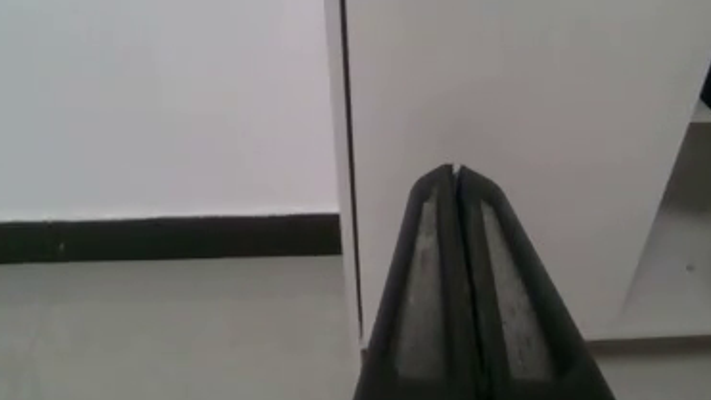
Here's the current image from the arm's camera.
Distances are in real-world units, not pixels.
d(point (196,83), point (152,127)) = 78 millimeters
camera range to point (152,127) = 698 millimeters
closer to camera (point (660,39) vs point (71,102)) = point (660,39)
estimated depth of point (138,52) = 644 millimeters
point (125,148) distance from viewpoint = 715 millimeters
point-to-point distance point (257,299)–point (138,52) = 306 millimeters
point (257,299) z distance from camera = 758 millimeters
